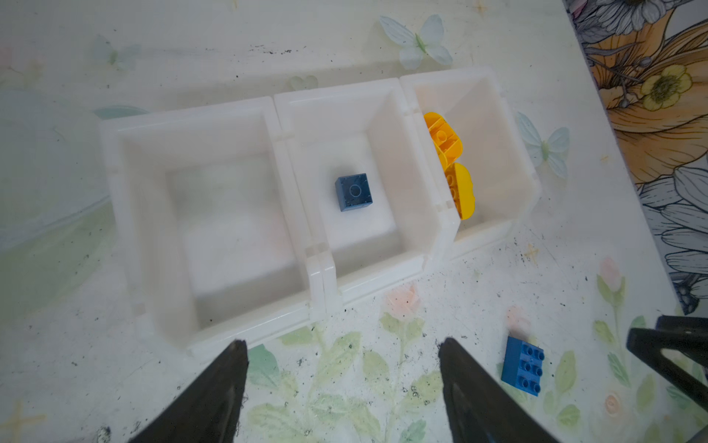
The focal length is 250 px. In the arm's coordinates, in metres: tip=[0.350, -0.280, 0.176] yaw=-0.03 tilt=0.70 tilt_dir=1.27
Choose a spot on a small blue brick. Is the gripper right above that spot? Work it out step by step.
Small blue brick: pixel (522, 371)
Going straight down, the gripper lands at: (314, 309)
Offset right in the picture ≈ 0.237 m
Offset up in the picture ≈ -0.075 m
Picture right, in the arm's axes = (cos(yaw), sin(yaw)) = (cos(-0.03), sin(-0.03)) = (1.000, -0.030)
Picture up, in the arm's axes = (-sin(yaw), cos(yaw)) = (0.030, 1.000)
Move = offset right × picture right + offset up × picture up = 0.237 × (1.000, -0.030) + (-0.075) × (0.030, 1.000) = (0.235, -0.082) m
Target = tip + move = (0.350, -0.280) + (0.235, -0.082) = (0.585, -0.362) m
Length of the move = √(0.235² + (-0.082)²) = 0.249 m
Lined up (within 0.02 m)? 0.249 ≥ 0.02, so no
